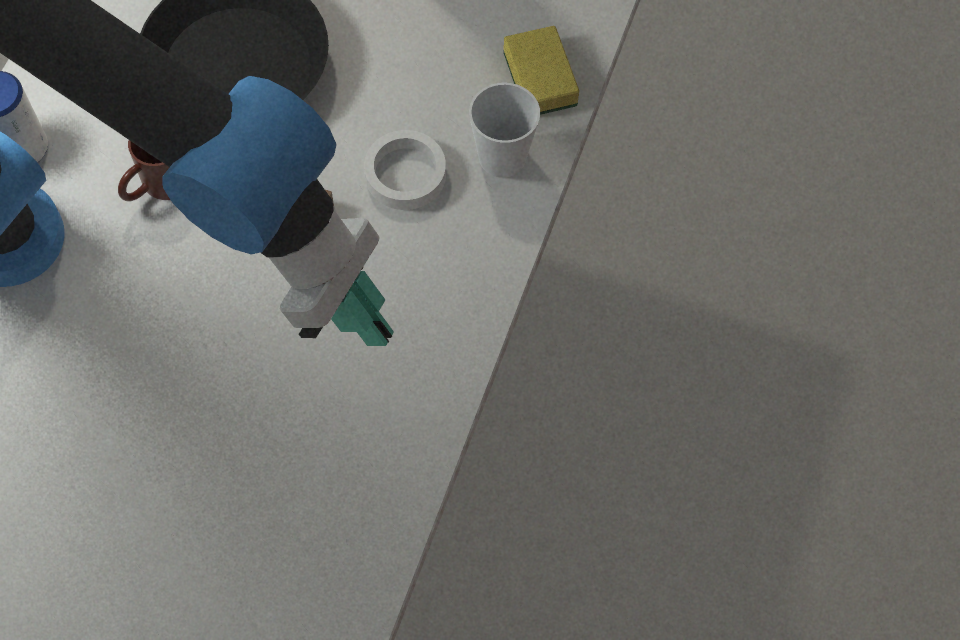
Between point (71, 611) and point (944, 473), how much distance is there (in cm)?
156.8

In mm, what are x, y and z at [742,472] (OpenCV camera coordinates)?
(455, 265, 2484)

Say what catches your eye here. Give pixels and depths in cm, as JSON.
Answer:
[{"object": "sponge", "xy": [542, 68], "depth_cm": 179.8}]

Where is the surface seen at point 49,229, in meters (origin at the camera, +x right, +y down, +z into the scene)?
(-0.508, -0.107, 1.690)

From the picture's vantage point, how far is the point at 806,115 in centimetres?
279.9

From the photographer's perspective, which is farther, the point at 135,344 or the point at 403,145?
the point at 403,145

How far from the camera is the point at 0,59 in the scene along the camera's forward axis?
2834mm

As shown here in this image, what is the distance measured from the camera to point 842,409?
2536mm

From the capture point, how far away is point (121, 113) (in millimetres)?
1142

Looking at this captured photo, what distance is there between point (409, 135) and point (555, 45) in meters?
0.224

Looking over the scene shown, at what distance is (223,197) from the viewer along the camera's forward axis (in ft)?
3.676

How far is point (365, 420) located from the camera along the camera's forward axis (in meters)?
1.630

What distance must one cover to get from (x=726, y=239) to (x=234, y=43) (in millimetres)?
1159

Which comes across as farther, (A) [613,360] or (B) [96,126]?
(A) [613,360]

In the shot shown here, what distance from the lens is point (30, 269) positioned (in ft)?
5.505

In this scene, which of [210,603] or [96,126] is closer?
[210,603]

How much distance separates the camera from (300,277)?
1220 mm

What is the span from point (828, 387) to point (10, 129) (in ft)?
4.922
